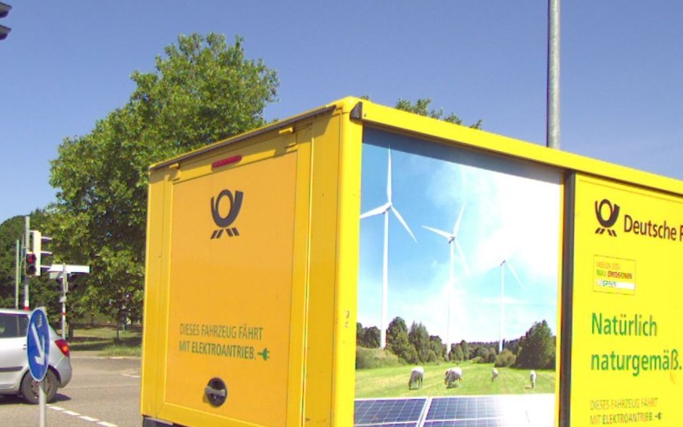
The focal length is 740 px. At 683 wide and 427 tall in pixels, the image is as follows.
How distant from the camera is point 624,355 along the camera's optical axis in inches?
172

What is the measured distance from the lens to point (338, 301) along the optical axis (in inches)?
122

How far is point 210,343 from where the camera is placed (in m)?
2.61

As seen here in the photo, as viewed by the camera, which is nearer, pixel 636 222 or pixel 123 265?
pixel 123 265

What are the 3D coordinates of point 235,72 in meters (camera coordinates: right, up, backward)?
(-0.39, 0.49, -2.72)

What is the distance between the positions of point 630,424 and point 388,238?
6.62ft

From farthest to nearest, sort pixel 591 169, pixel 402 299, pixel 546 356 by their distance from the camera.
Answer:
pixel 591 169
pixel 546 356
pixel 402 299

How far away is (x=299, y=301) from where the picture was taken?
294cm

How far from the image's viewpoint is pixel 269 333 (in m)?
2.82

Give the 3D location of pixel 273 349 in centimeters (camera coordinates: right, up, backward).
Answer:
(-26, -50, -282)

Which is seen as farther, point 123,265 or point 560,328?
point 560,328

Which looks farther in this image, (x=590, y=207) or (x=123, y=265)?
(x=590, y=207)

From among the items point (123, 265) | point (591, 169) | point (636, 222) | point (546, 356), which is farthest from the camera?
point (636, 222)

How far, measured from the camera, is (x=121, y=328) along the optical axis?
2.69 m

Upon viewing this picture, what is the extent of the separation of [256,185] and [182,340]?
0.64 meters

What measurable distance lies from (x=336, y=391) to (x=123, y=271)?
0.99 meters

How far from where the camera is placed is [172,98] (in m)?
2.58

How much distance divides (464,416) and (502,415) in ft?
1.21

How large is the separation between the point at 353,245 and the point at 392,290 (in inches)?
11.7

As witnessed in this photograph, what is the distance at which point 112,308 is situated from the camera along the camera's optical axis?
273 centimetres

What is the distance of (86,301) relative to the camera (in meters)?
2.96

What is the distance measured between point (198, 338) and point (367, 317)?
865 mm

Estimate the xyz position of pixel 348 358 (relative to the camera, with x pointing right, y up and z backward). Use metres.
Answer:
(0.03, -0.57, -3.08)
